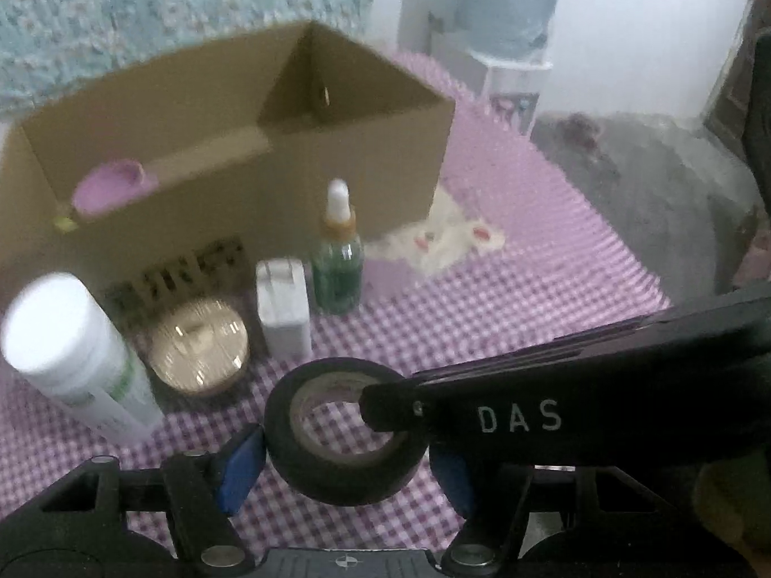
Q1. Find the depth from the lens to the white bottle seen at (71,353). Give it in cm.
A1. 15.4cm

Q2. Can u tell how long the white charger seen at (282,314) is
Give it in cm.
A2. 6.3cm

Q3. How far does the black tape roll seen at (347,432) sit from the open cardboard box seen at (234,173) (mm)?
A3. 162mm

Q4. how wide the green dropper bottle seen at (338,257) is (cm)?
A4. 2.7cm

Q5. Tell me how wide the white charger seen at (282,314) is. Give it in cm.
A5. 3.0cm

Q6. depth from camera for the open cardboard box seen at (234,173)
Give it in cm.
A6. 21.1cm

